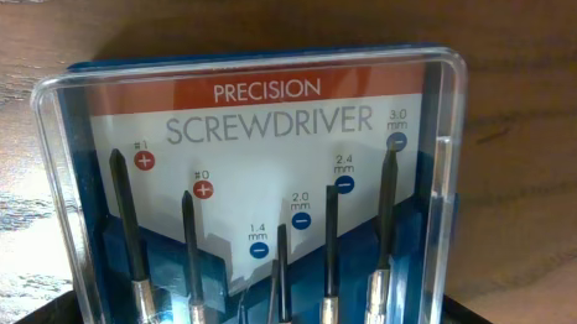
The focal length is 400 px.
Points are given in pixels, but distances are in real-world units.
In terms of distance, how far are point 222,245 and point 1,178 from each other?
2.00 inches

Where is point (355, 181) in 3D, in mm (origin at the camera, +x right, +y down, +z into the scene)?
(13, 4, 79)

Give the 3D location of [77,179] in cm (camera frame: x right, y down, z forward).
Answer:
(-3.8, 0.3, 6.9)

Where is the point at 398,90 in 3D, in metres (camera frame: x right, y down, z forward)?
(0.019, -0.013, 0.074)

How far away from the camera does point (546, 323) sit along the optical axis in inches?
4.29

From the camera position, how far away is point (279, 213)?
7.8cm

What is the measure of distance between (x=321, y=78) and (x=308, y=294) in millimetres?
43

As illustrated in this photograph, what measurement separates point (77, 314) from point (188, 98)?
5.4cm

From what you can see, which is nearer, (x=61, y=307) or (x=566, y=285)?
(x=61, y=307)

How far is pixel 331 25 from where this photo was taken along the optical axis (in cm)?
8.0

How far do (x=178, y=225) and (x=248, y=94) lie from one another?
0.094 feet

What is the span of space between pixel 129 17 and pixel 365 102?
0.047 metres

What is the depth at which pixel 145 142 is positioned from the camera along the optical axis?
70 millimetres

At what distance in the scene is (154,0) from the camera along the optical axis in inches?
2.93

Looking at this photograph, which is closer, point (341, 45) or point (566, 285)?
point (341, 45)

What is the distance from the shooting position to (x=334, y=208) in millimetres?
79

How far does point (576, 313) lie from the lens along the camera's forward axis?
0.109 meters

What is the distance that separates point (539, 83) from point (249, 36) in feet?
0.198

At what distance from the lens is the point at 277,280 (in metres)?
0.080

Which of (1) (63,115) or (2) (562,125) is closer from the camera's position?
(1) (63,115)

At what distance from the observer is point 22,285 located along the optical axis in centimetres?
8.9
